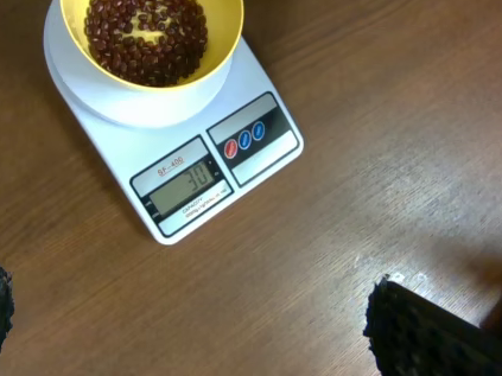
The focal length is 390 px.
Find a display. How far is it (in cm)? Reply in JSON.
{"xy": [194, 179], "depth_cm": 31.0}
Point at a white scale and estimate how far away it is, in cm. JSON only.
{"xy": [191, 144], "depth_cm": 30.9}
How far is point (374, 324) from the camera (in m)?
0.098
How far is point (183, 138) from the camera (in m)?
0.307
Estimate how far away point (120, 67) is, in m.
0.278
